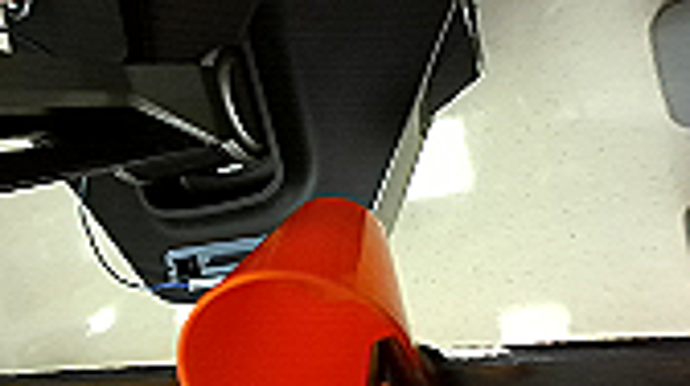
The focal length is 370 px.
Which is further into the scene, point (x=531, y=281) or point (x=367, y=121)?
point (x=531, y=281)
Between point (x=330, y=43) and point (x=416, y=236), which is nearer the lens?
point (x=330, y=43)
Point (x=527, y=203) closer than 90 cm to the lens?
yep
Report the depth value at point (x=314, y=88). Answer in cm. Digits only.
42.0
